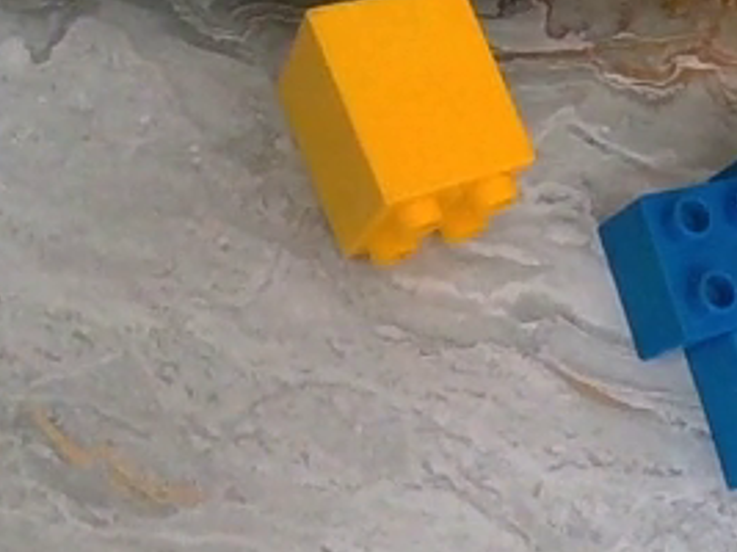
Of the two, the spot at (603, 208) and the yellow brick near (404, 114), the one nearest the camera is the yellow brick near (404, 114).
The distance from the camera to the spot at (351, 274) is 22 centimetres.
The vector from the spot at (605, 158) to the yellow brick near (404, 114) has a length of 7 centimetres.
